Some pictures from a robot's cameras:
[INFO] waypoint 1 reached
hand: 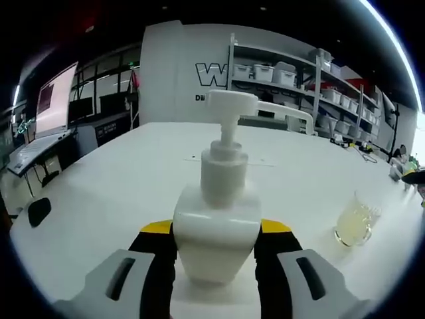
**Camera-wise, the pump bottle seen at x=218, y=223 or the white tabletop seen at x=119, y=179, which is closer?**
The nearer one is the pump bottle.

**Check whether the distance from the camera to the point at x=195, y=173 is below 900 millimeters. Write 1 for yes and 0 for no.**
1

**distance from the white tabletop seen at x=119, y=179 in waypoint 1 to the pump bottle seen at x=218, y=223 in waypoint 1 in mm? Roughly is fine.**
Just about 336 millimeters.

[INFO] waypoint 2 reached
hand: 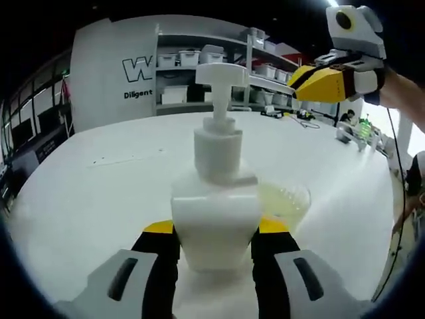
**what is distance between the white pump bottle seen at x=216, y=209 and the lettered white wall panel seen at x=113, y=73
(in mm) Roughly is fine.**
Roughly 2738 millimeters.

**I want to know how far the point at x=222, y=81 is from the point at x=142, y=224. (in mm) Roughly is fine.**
~218 millimeters

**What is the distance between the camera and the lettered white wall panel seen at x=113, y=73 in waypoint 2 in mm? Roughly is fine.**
Approximately 1558 millimeters.

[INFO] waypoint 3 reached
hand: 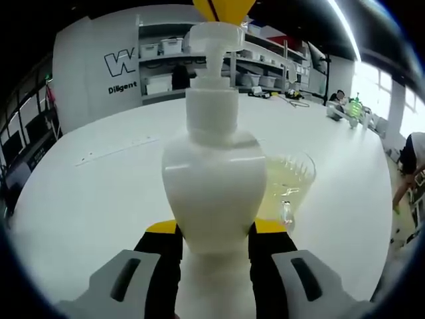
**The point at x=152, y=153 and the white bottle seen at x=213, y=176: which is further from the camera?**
The point at x=152, y=153, I'd say.

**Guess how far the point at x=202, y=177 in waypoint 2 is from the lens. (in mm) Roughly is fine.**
Depth: 89 millimeters.

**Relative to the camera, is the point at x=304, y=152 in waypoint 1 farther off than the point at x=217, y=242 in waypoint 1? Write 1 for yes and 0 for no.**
1

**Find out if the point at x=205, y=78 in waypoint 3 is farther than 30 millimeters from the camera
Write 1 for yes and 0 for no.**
1

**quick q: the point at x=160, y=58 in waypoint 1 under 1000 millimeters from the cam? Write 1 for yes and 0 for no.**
0

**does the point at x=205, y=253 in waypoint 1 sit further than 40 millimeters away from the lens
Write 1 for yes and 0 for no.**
1

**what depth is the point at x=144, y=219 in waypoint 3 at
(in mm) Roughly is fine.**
About 166 millimeters from the camera.

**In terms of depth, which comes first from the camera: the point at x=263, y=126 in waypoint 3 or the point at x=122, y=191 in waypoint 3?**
The nearer one is the point at x=122, y=191 in waypoint 3.

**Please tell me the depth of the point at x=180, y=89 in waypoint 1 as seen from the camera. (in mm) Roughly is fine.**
2281 millimeters, roughly.

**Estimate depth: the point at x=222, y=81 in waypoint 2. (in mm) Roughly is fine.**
The camera is 72 millimeters from the point at x=222, y=81 in waypoint 2.

